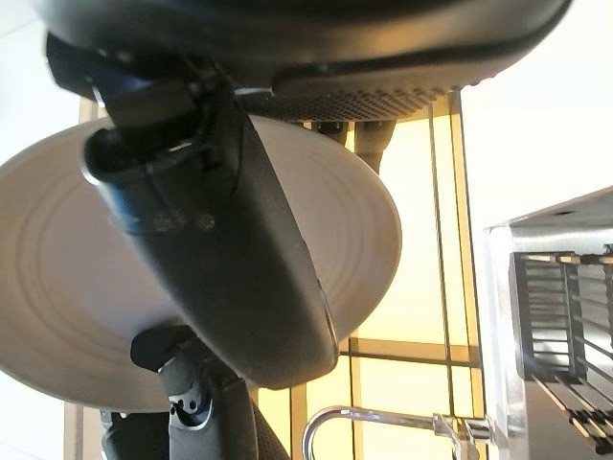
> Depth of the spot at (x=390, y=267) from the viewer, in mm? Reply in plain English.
The spot at (x=390, y=267) has a depth from the camera of 155mm.
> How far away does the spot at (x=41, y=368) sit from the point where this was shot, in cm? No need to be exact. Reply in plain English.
Along the camera's viewing axis, the spot at (x=41, y=368) is 12cm out.
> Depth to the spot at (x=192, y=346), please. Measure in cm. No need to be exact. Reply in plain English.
The spot at (x=192, y=346) appears at a camera distance of 15cm.
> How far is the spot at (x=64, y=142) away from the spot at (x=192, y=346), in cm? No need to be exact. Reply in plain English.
The direct distance between the spot at (x=64, y=142) and the spot at (x=192, y=346) works out to 10cm.
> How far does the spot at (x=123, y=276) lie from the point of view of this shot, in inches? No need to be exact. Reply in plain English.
The camera is separated from the spot at (x=123, y=276) by 5in.
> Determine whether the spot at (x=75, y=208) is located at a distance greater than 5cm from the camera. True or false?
True
